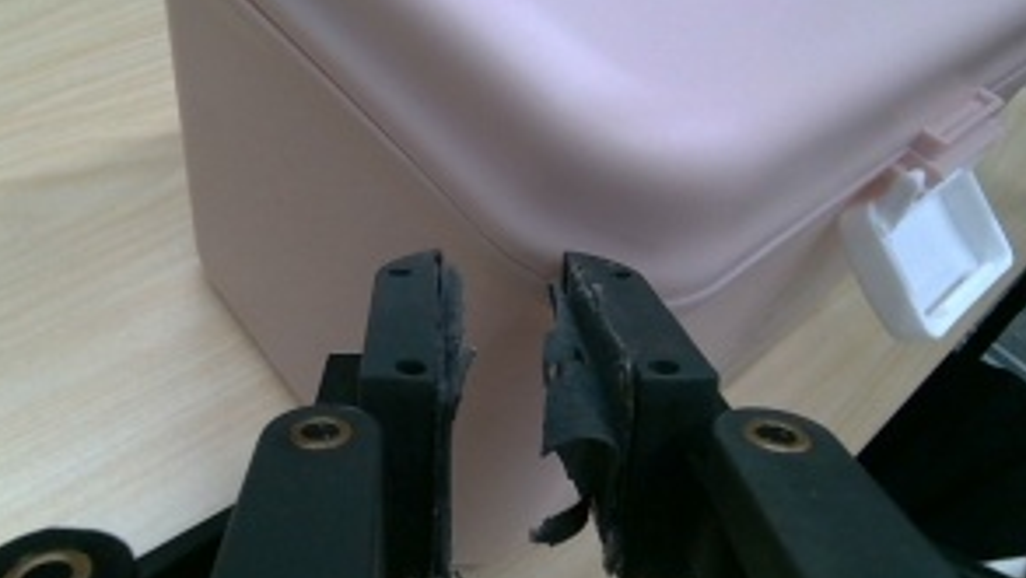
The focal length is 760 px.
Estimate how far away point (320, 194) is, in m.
0.165
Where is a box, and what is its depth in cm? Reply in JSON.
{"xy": [670, 64], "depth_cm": 9.8}
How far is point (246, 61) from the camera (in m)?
0.165
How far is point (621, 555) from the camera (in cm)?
7.9
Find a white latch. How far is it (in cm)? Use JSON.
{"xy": [926, 236], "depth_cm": 17.7}
